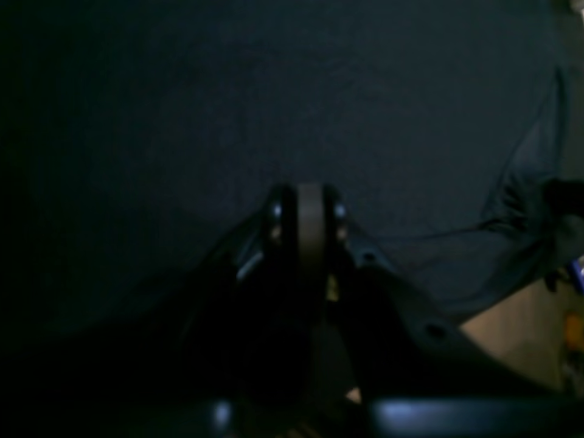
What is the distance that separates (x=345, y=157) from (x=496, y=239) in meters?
0.202

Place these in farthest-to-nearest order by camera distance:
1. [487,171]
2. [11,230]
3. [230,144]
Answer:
[487,171] → [230,144] → [11,230]

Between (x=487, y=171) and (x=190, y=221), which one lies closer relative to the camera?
(x=190, y=221)

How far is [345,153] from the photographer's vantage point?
0.240 m

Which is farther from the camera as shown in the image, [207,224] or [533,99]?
[533,99]

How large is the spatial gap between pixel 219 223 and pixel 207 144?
0.045 metres

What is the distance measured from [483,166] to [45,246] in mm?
362

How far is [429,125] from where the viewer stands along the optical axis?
292mm

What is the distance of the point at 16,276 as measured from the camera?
5.52 inches

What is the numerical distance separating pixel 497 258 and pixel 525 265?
0.200ft

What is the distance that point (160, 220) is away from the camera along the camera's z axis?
170 mm

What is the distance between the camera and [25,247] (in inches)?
5.62

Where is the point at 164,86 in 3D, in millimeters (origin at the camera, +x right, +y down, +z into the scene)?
(-67, -70, 177)

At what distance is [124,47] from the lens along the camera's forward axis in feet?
0.555

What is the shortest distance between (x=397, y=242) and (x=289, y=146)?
11.7cm

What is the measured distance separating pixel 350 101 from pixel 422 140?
0.276ft

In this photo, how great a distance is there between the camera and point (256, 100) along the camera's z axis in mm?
205

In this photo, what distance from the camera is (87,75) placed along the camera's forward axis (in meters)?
0.160

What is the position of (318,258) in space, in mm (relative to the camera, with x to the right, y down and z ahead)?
(8, 12, 98)

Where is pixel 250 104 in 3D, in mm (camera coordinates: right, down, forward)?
(-25, -70, 203)

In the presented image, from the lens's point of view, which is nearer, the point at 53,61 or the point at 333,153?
the point at 53,61

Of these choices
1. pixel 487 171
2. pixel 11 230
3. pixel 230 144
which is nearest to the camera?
pixel 11 230

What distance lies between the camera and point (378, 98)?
260 mm
